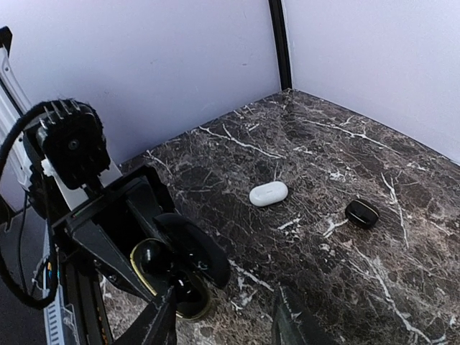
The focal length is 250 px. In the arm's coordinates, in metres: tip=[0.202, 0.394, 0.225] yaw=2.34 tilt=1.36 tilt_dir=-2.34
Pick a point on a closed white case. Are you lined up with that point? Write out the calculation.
Closed white case: pixel (269, 193)
Where the gripper would land if lowered vertically: below the image
Gap right in the image ≈ 0.042 m
Gap up in the image ≈ 0.257 m
Image right, in the arm's axes = (cos(yaw), sin(yaw)) = (cos(2.34), sin(2.34)) = (-0.696, 0.718)
Image up, in the arm's axes = (-sin(yaw), cos(yaw)) = (-0.718, -0.696)
Move = gap right · image right + gap up · image up = 0.042 · (-0.696, 0.718) + 0.257 · (-0.718, -0.696) = (-0.214, -0.149) m
Target = tip + move = (0.202, 0.394) + (-0.214, -0.149) = (-0.012, 0.245) m
Length of the move = √((-0.214)² + (-0.149)²) = 0.261 m
Lined up (within 0.02 m)? 0.261 ≥ 0.02, so no
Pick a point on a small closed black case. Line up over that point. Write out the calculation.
Small closed black case: pixel (361, 213)
Where the gripper would land if lowered vertically: below the image
Gap right in the image ≈ 0.177 m
Gap up in the image ≈ 0.180 m
Image right, in the arm's axes = (cos(yaw), sin(yaw)) = (cos(2.34), sin(2.34)) = (-0.696, 0.718)
Image up, in the arm's axes = (-sin(yaw), cos(yaw)) = (-0.718, -0.696)
Move = gap right · image right + gap up · image up = 0.177 · (-0.696, 0.718) + 0.180 · (-0.718, -0.696) = (-0.252, 0.002) m
Target = tip + move = (0.202, 0.394) + (-0.252, 0.002) = (-0.050, 0.396) m
Length of the move = √((-0.252)² + 0.002²) = 0.252 m
Lined up already (within 0.02 m)? 0.252 ≥ 0.02, so no
